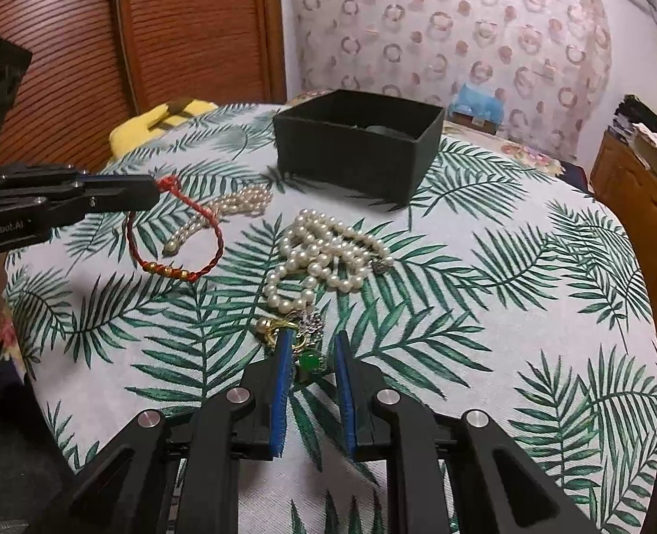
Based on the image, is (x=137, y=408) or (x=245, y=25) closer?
(x=137, y=408)

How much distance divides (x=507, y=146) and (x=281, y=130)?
4.143 ft

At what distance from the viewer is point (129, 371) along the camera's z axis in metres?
0.128

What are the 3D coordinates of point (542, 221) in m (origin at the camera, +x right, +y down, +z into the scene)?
(0.202, -0.043, 0.218)

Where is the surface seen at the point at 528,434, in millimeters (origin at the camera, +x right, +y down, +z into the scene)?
(102, 83, 103)

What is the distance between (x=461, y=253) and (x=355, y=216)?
83 mm

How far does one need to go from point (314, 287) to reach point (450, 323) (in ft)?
0.263

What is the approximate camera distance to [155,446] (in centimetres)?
5.3

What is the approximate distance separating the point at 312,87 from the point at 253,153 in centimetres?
221.9

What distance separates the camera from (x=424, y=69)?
1.602 m

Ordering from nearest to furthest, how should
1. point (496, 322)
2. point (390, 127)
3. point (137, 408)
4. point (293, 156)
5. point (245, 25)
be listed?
1. point (137, 408)
2. point (496, 322)
3. point (293, 156)
4. point (390, 127)
5. point (245, 25)

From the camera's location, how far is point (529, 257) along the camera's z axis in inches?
7.35

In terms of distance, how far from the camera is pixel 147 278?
0.579 ft

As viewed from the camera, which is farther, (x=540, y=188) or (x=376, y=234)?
(x=540, y=188)

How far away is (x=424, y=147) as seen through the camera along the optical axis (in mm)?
213

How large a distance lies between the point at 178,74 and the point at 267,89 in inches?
21.77

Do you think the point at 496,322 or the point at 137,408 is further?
the point at 496,322

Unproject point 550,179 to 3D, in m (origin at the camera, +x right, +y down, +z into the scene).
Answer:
(0.278, -0.108, 0.273)

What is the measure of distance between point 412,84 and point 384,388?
2191mm

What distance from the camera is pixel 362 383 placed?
0.288 feet

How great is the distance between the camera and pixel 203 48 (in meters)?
0.805

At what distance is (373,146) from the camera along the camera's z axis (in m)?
0.202

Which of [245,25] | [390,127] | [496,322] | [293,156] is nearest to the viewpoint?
[496,322]
